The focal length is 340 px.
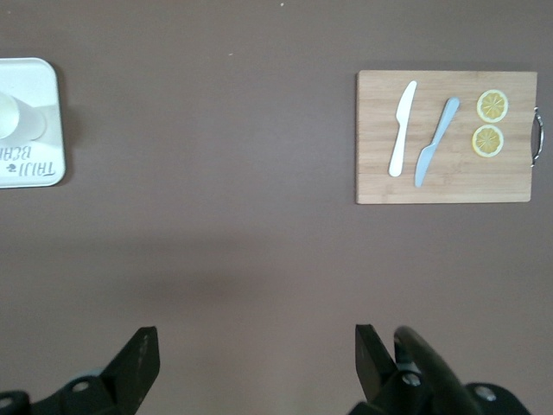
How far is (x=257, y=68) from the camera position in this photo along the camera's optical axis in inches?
23.59

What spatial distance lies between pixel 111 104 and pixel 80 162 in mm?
120

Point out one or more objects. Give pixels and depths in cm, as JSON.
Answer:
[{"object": "cup", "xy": [15, 117], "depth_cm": 52.6}, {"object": "tray", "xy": [34, 169], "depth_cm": 59.5}]

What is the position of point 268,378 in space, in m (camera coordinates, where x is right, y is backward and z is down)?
(-0.020, -0.642, 0.327)

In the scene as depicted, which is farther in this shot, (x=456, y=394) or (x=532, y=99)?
(x=532, y=99)

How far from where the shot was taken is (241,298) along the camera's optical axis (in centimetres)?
62.8

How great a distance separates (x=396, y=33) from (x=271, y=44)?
22.8 centimetres

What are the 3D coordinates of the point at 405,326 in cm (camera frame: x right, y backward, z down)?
(24.6, -64.4, 22.8)

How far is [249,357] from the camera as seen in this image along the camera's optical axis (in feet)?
2.090

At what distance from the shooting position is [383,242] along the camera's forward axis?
630mm

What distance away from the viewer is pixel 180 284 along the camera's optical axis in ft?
2.040

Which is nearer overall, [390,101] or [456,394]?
[456,394]

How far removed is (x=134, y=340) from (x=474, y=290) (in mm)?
682

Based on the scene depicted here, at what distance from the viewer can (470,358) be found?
2.148ft

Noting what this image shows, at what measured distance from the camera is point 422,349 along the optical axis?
0.099m

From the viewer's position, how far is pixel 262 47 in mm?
597

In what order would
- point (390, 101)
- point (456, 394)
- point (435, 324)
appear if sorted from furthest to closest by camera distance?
point (435, 324) → point (390, 101) → point (456, 394)

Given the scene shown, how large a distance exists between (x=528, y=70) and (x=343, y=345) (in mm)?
623
